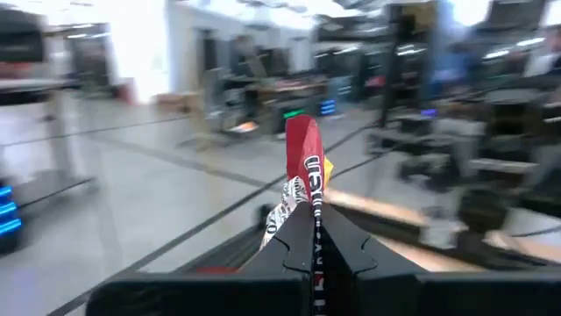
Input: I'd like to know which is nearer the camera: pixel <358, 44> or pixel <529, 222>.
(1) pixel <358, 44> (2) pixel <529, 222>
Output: (2)
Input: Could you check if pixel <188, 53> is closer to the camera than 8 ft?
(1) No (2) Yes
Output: (1)
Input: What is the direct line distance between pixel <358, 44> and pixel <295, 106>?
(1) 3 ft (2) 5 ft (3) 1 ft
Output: (2)
